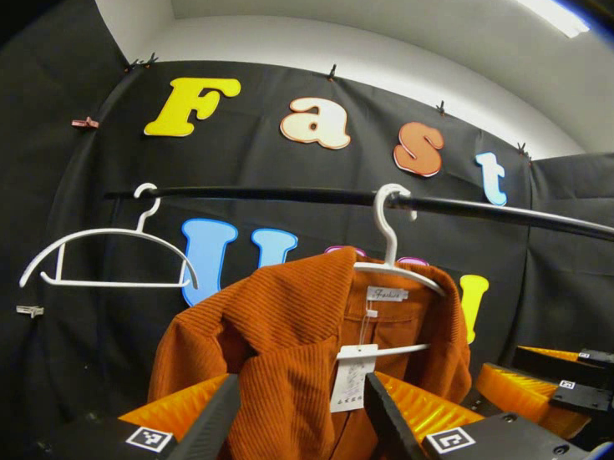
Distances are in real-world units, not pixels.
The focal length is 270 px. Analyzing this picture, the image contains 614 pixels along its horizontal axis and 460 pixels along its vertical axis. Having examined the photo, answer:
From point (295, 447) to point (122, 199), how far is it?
510mm

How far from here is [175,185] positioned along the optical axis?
0.71 m

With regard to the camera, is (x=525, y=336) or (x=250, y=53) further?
(x=250, y=53)

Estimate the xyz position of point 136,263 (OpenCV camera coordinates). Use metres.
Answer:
(-0.484, 0.097, 0.643)

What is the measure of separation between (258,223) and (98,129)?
0.77 meters

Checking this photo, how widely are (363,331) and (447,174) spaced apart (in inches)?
32.47

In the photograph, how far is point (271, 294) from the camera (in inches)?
7.40

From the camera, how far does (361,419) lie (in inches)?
9.18

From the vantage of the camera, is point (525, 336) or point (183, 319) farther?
point (525, 336)

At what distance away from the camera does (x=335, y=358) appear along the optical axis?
20.7 cm

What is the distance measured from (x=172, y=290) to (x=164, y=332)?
14.0 centimetres

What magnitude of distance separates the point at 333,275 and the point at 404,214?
2.242 ft

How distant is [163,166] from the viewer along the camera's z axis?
71.4 centimetres

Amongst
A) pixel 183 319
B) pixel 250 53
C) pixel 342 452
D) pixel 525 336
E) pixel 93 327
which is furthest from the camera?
pixel 250 53

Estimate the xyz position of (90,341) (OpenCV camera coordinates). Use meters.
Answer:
(-0.690, 0.381, 0.566)

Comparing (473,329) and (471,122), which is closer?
(473,329)

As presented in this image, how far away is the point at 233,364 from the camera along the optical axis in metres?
0.17

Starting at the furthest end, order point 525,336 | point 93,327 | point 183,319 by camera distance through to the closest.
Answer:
point 525,336
point 93,327
point 183,319

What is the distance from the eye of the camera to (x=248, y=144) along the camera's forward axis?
778mm

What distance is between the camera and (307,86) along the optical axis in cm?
88.4

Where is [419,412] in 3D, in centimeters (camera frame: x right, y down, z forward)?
(4.8, 8.5, 7.9)

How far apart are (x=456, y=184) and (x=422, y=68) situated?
0.86 m

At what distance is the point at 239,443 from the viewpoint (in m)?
0.13
